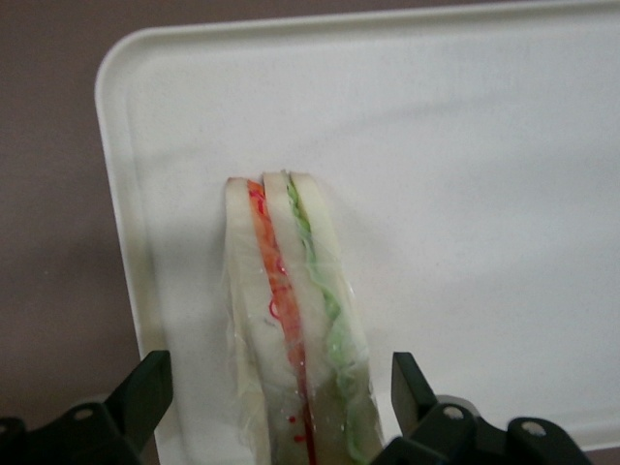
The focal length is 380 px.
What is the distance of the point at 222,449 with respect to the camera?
0.231m

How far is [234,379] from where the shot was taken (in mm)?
224

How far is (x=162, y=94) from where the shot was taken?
0.652 ft

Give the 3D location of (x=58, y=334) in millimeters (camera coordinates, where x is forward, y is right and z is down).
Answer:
(218, -148, 57)

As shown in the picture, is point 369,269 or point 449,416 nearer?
point 449,416

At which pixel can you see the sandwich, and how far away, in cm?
(295, 321), 15.2 cm

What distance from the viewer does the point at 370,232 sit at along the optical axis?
0.713 ft

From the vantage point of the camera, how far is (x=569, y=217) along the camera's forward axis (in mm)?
224

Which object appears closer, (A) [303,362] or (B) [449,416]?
(B) [449,416]

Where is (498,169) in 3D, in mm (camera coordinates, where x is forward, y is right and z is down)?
(216, 107, -40)

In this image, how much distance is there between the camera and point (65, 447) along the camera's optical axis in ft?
0.304

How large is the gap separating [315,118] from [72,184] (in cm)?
13.9

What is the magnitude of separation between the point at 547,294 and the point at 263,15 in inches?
9.15

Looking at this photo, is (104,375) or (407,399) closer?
(407,399)

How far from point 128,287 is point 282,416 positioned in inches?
4.58

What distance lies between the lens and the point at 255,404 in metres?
0.148

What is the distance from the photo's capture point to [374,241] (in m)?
0.218

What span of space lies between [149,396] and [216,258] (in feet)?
0.313
